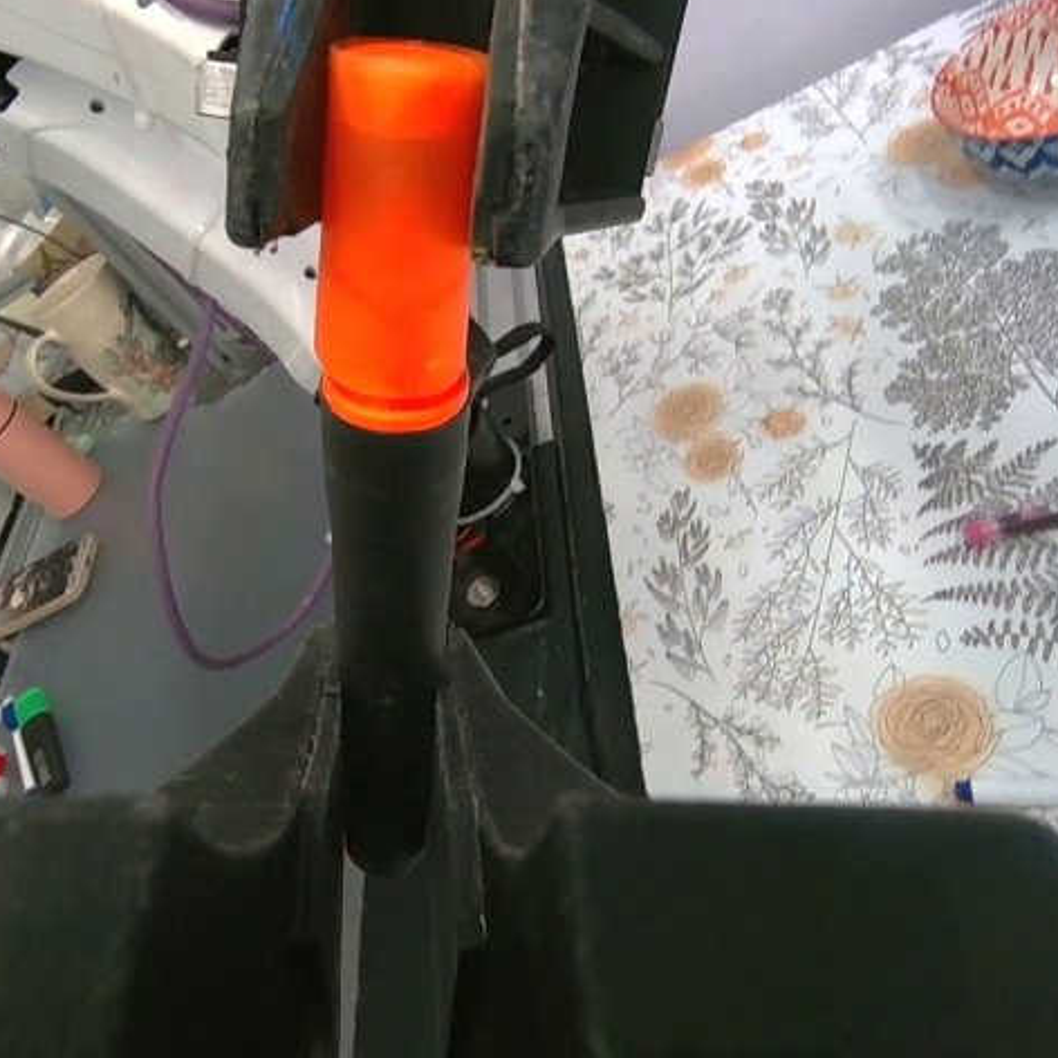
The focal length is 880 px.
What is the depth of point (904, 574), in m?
0.370
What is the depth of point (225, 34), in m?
0.272
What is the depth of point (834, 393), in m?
0.443
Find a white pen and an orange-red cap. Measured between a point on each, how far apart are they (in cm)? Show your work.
White pen: pixel (978, 790), depth ≈ 30.7 cm
Orange-red cap: pixel (406, 99), depth ≈ 7.4 cm
Gap in the image plane ≈ 23.9 cm
Depth gap = 30.7 - 7.4 = 23.3 cm
Straight-line distance = √(gap in the image plane² + depth gap²) = √(23.9² + 23.3²) = 33.4 cm
